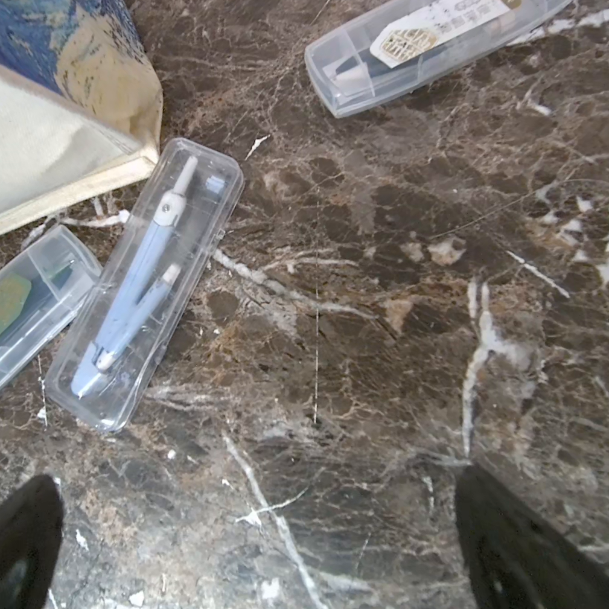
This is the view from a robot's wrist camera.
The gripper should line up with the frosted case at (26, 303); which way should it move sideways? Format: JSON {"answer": "left"}
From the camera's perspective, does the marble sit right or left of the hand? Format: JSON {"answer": "right"}
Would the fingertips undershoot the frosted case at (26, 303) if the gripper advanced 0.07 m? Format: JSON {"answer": true}
